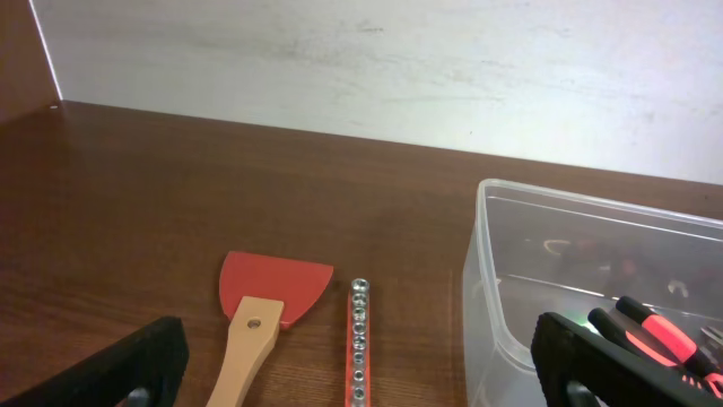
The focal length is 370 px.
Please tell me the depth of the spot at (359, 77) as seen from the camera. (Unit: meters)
0.573 m

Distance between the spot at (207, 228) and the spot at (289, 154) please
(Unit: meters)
0.199 m

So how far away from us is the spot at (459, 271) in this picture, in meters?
0.371 m

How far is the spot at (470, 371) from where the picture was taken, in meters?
0.267 m

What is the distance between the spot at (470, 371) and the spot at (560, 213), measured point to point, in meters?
0.163 m

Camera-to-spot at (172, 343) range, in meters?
0.089 m

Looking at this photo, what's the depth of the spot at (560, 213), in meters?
0.327 m

